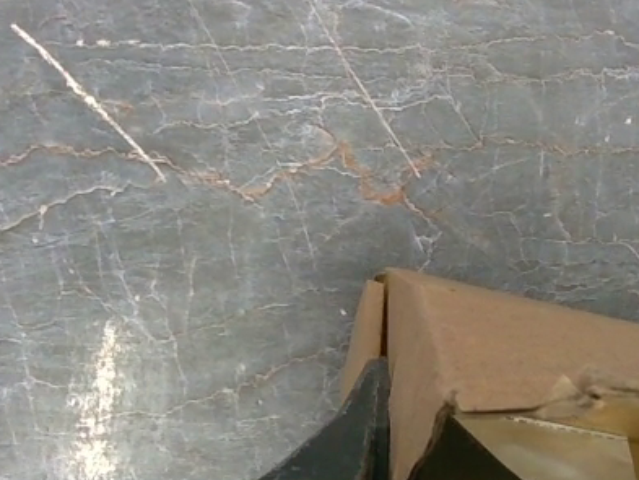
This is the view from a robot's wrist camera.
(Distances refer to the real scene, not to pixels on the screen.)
Can you estimate how far the point at x=169, y=222 is from the point at x=78, y=264? Roughly is fine. Around 3 cm
Depth reading at the point at x=10, y=75? Roughly is fine. Around 23 cm
How much distance lies between the point at x=10, y=75 and the point at x=256, y=87, point to point? Roughly is fine. Around 8 cm
From the point at x=225, y=383, how far is the point at x=478, y=173? Roughly is fine. Around 12 cm
What distance separates the point at x=509, y=202 from the camera? Roughly is fine. Around 24 cm
From this vantage point, how far off is the point at x=169, y=222? Roughly is fine. Around 22 cm
The point at x=78, y=264: less than 10 cm from camera? Nope
Tell me the distance between the camera and the point at x=478, y=173. Roughly is fine. Around 24 cm
